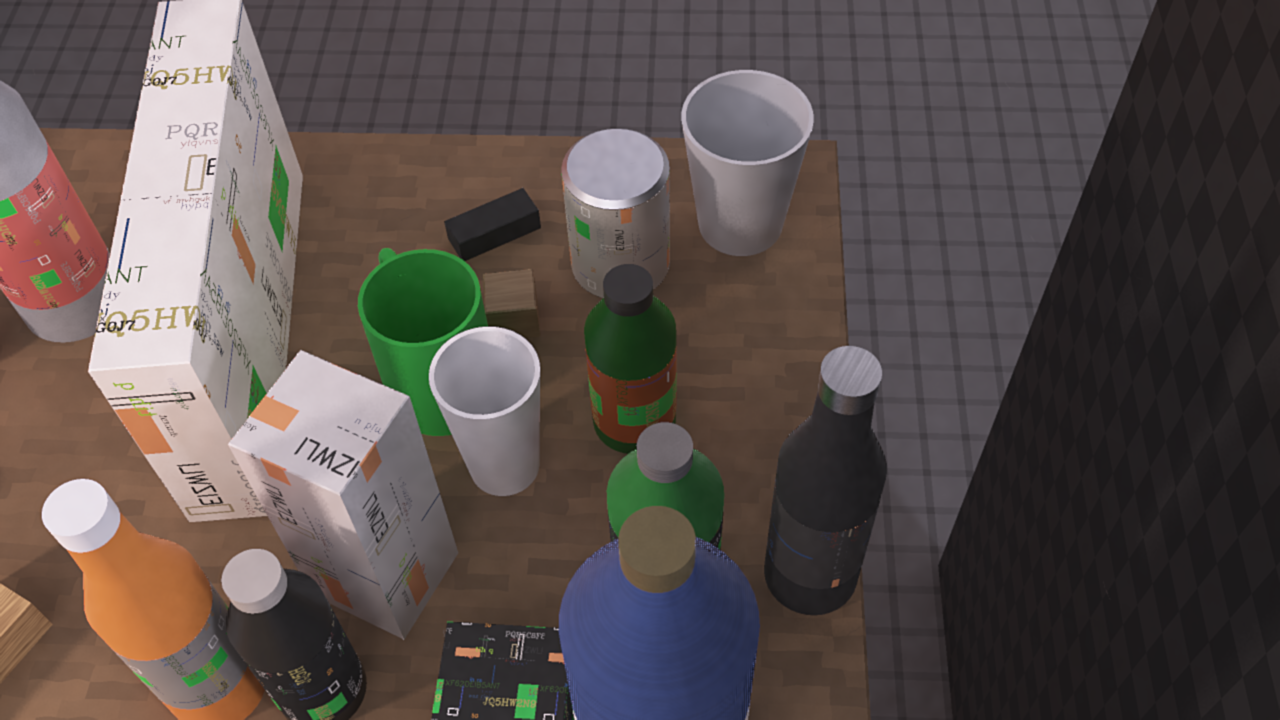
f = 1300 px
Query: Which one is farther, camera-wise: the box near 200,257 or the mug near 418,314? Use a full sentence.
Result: Comparing how far the box near 200,257 and the mug near 418,314 are from the camera, the farther is the mug.
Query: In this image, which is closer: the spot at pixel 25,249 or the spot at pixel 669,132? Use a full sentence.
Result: Of the spot at pixel 25,249 and the spot at pixel 669,132, the one in front from the camera's view is the spot at pixel 25,249.
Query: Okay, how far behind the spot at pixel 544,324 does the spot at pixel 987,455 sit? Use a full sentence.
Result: Relative to the spot at pixel 544,324, the spot at pixel 987,455 is further back by 0.484 metres.
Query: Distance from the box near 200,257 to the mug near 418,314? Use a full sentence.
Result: A string stretched from the mug near 418,314 to the box near 200,257 would measure 0.179 metres.
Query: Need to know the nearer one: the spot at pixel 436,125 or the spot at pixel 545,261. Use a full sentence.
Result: Out of the spot at pixel 436,125 and the spot at pixel 545,261, closest to the camera is the spot at pixel 545,261.
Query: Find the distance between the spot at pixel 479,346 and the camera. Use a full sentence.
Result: Along the camera's viewing axis, the spot at pixel 479,346 is 0.814 metres out.
